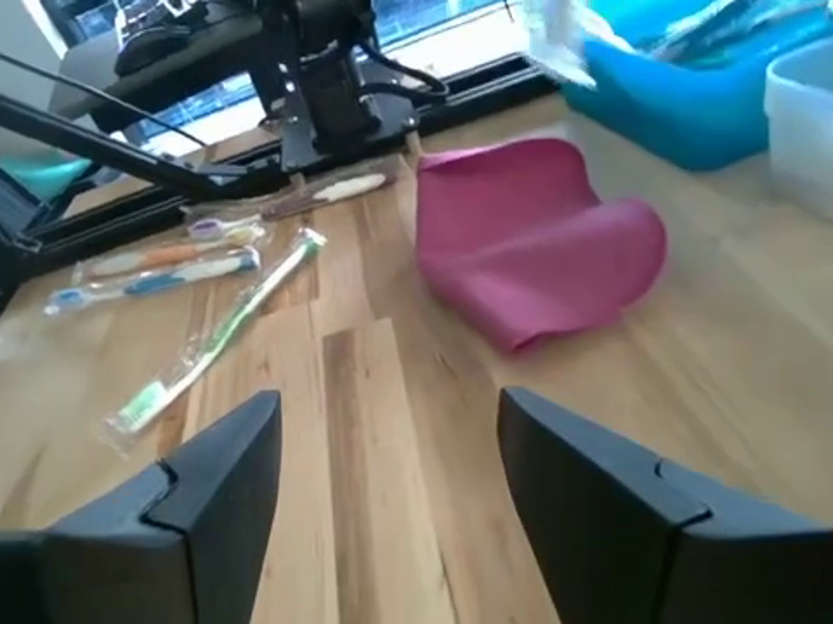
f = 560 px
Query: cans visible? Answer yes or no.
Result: No
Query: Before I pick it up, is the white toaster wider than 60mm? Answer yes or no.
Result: There isn't a white toaster in this view.
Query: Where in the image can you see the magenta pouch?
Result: [535, 236]
